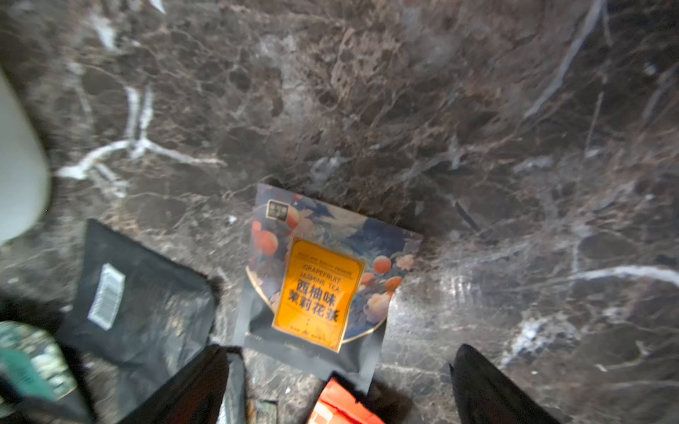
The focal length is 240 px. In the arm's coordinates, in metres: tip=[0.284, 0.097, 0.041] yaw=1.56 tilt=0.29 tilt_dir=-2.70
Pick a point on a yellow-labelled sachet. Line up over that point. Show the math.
Yellow-labelled sachet: at (321, 280)
Where the gripper would land: (345, 308)
Offset right in the image ~ -0.012 m
Offset up in the image ~ 0.014 m
Image right, in the arm's axes = (cos(yaw), sin(yaw)) = (cos(1.56), sin(1.56)) = (0.011, 1.000)
Image up, in the arm's axes = (-sin(yaw), cos(yaw)) = (-1.000, 0.011)
Move = offset right * image right + offset up * image up = -0.012 * (0.011, 1.000) + 0.014 * (-1.000, 0.011) = (-0.014, -0.012) m
Target = tip + move = (0.284, 0.097) + (-0.014, -0.012) = (0.270, 0.085) m
Distance to move = sqrt((-0.014)**2 + (-0.012)**2) = 0.018 m
Already lined up (within 0.02 m)? 0.018 < 0.02, so yes
